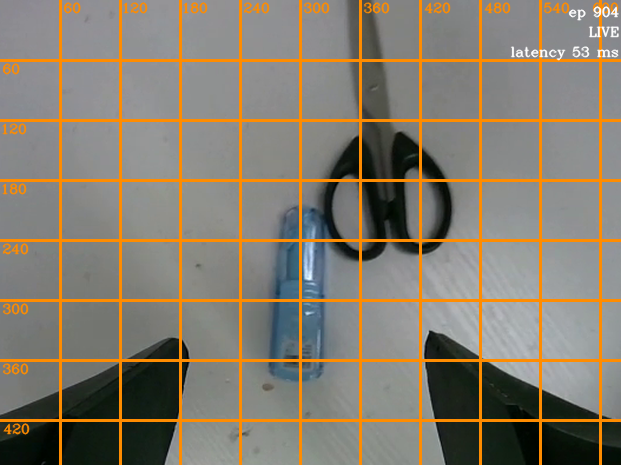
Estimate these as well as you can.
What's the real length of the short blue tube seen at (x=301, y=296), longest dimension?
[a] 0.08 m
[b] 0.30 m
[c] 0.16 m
[a] 0.08 m

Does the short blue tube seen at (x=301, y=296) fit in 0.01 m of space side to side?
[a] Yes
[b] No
[b] No

